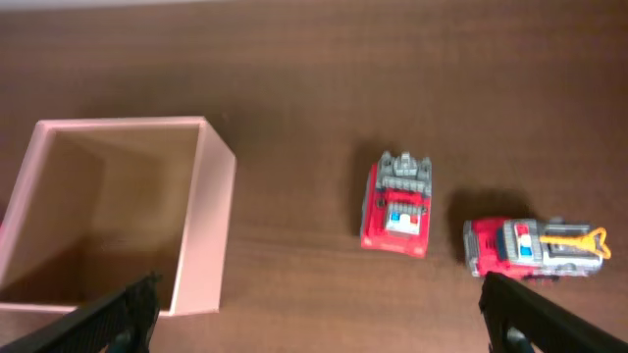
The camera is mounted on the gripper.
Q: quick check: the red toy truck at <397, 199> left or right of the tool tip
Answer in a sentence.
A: Aligning the TCP with the red toy truck at <397, 199> requires a shift to the right.
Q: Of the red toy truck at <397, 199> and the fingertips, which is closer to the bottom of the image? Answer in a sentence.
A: The fingertips are nearer the bottom of the image than the red toy truck at <397, 199>.
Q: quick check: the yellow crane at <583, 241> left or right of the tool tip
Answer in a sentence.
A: Aligning the TCP with the yellow crane at <583, 241> requires a shift to the right.
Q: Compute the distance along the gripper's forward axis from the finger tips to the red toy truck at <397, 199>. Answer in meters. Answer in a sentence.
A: In the pointing direction, the distance still to close between the jaws and the red toy truck at <397, 199> is 0.20 m.
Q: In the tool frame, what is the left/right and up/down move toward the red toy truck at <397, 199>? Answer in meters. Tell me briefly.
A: Go 0.08 m to the right and 0.08 m down.
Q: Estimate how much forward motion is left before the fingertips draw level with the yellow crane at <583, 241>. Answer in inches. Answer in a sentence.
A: The axial distance from the jaws to the yellow crane at <583, 241> is 6 in.
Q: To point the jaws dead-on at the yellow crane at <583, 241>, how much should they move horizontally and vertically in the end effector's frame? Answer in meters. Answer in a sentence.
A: It's 0.23 m to the right and 0.09 m down in the gripper's frame.
